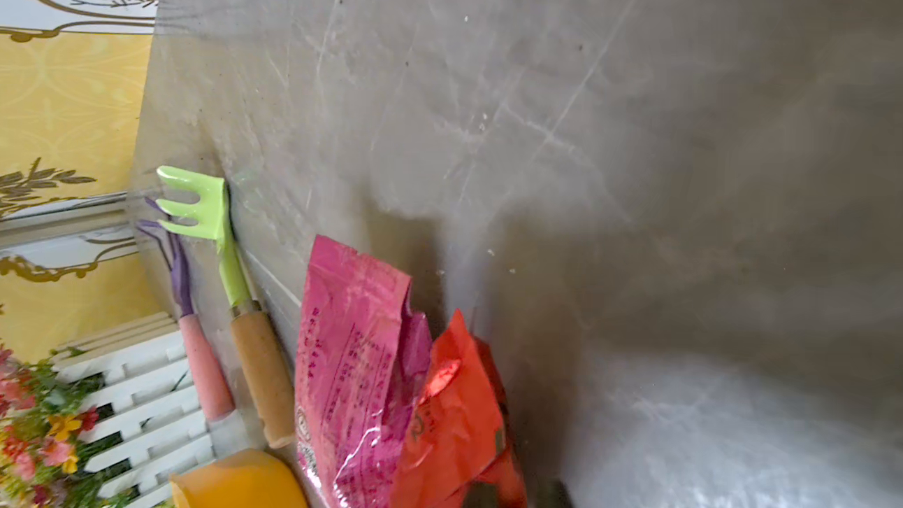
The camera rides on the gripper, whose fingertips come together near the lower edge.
### Need depth of the red sachet at [452, 418] from the camera. Give it in centimetres.
Around 11.5 centimeters.

### The pink sachet at [352, 367]: nearer than 10 centimeters to the end effector's fingertips?
Yes.

### Sideways, where's the red sachet at [452, 418] compared to the fingertips? Give it in centimetres.
1.3 centimeters left.

